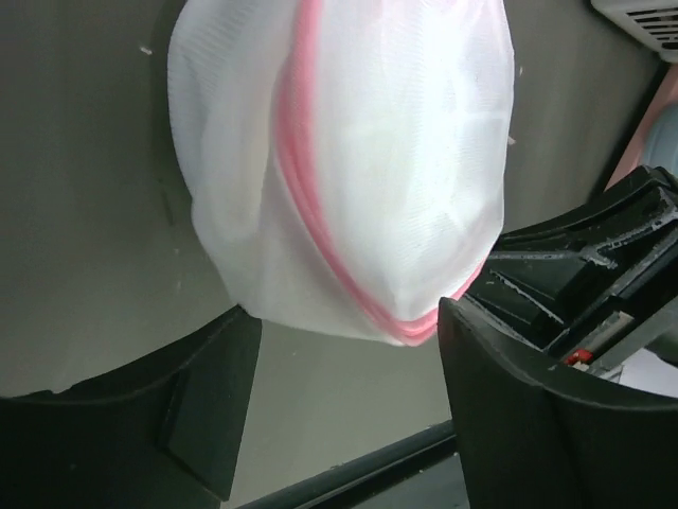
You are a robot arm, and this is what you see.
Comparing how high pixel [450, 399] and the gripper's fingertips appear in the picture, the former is lower.
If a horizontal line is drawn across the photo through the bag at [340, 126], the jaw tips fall below it.
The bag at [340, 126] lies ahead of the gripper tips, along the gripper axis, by 27 millimeters.
